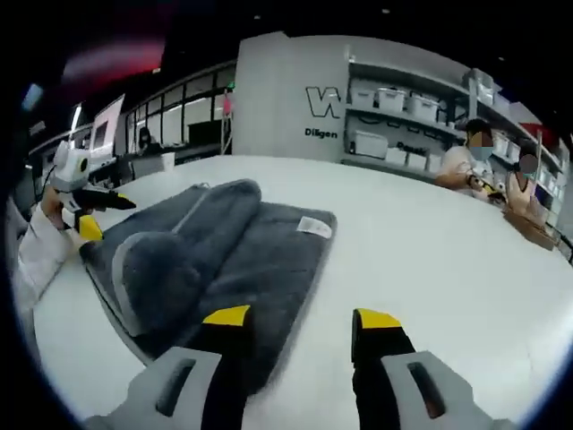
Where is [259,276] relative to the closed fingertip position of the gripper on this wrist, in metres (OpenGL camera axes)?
(-0.051, 0.000, -0.063)

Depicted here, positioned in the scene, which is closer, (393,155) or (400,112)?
(400,112)

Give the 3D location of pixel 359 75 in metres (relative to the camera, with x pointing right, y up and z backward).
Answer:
(0.811, 1.914, -1.814)

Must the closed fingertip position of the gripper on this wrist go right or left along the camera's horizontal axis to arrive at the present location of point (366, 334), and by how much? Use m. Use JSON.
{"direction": "right", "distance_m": 0.020}

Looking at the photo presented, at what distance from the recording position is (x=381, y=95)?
4.827 feet

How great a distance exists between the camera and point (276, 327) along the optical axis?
0.14 metres

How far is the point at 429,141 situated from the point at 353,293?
9.082ft

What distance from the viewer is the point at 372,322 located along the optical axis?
3.20 inches

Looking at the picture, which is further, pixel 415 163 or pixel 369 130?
pixel 369 130

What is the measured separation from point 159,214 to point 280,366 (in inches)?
13.39

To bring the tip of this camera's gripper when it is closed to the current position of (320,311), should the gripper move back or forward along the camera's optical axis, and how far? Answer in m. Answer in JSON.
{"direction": "forward", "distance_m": 0.033}

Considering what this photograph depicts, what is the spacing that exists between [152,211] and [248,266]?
0.886ft

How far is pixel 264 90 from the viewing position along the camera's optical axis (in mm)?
2249

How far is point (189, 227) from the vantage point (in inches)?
9.82

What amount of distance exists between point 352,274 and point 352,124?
2539 millimetres

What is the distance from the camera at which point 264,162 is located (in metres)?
0.86

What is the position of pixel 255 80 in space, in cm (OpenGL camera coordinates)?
(-61.4, 212.4, -218.4)

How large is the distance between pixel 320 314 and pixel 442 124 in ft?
9.62

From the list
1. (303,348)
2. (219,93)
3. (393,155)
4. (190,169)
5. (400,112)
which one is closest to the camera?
(303,348)

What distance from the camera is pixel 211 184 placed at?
1.668 feet

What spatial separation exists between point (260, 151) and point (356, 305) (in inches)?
111.27

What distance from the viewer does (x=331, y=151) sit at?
8.165 ft

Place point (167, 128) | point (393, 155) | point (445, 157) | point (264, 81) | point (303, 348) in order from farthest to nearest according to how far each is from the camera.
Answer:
point (167, 128)
point (264, 81)
point (393, 155)
point (445, 157)
point (303, 348)

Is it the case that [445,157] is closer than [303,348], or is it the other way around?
[303,348]

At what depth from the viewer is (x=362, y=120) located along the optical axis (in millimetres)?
2165

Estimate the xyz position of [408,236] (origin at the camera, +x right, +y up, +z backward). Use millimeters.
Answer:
(198, -23, -295)

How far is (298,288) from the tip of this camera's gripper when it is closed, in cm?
5.5
